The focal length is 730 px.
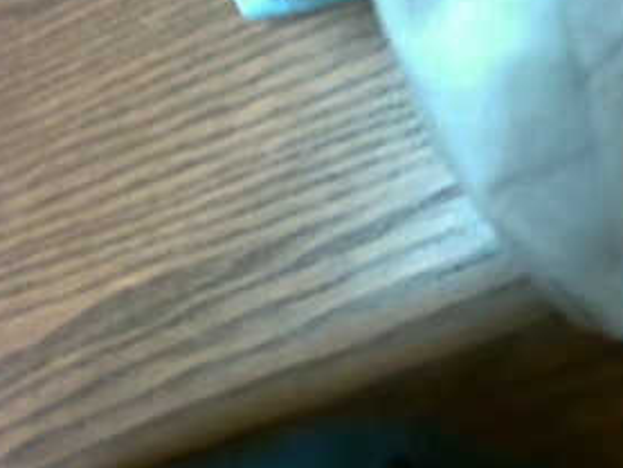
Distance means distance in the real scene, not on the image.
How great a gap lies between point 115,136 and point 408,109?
82 millimetres

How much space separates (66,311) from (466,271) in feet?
0.38

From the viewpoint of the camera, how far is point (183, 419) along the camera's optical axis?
0.691 feet

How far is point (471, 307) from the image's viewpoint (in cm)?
17.6

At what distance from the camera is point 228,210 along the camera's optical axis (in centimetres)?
19.8

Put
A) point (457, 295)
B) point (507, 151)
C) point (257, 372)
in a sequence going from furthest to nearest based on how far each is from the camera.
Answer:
point (257, 372)
point (457, 295)
point (507, 151)

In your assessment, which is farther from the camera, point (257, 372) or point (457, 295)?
point (257, 372)

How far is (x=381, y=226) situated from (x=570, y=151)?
7.2 centimetres

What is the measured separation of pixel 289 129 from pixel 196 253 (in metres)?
0.04

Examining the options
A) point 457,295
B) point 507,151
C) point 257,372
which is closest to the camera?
point 507,151

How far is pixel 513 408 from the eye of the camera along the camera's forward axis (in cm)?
17.5

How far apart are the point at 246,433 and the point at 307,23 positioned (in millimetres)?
109

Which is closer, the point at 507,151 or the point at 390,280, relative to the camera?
the point at 507,151

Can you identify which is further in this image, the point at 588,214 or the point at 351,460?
the point at 351,460

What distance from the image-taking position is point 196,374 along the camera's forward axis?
0.21 m

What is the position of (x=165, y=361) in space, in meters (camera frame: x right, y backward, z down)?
(-0.039, -0.211, 0.035)

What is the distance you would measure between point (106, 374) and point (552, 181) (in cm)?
14.7

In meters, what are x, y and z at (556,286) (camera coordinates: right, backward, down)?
(0.048, -0.137, 0.010)

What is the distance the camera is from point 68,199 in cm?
21.6

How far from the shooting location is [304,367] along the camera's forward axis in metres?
0.20

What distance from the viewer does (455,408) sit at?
0.591 feet

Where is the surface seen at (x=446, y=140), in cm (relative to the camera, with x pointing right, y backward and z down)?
(2.3, -12.0, -1.6)

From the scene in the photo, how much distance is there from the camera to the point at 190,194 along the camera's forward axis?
0.661 feet
